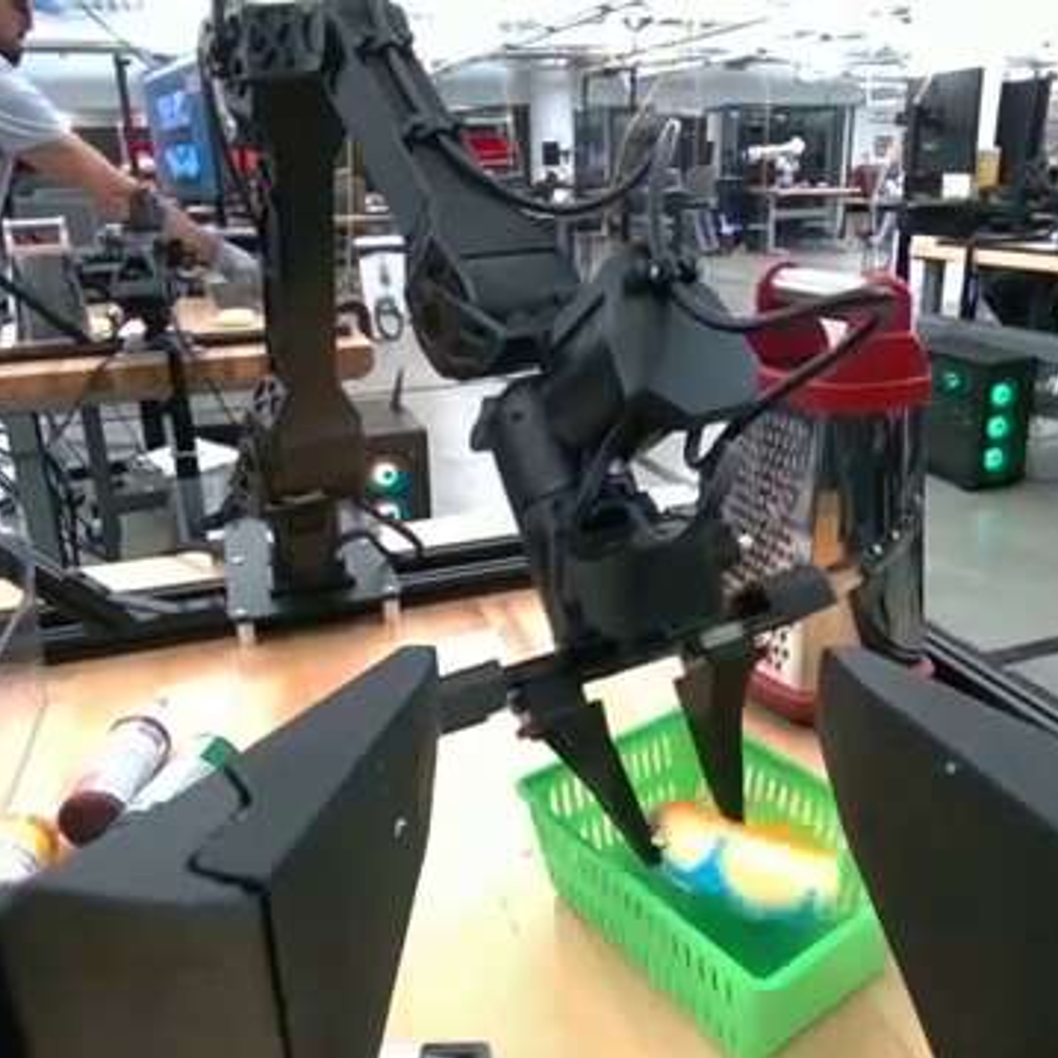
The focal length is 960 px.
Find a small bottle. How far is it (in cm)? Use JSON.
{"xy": [131, 755], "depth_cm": 50.3}
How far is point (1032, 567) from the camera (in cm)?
283.6
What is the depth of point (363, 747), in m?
0.079
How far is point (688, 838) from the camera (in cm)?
39.4
